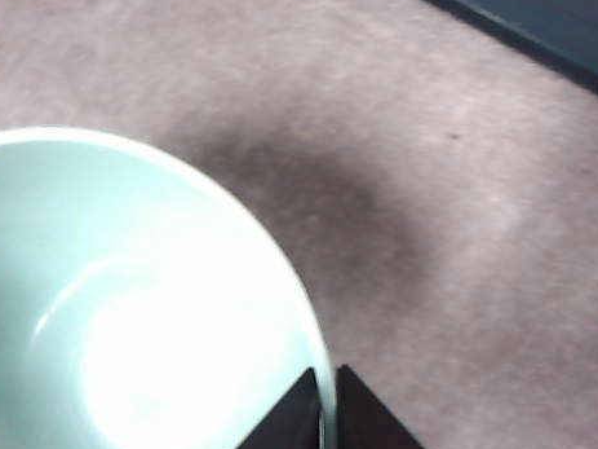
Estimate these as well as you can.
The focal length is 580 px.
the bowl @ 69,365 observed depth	16.9 cm
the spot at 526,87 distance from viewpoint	15.3 cm
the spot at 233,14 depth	17.5 cm
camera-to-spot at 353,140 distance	16.2 cm
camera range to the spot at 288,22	17.0 cm
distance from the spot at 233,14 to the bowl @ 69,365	11.2 cm
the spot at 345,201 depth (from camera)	16.1 cm
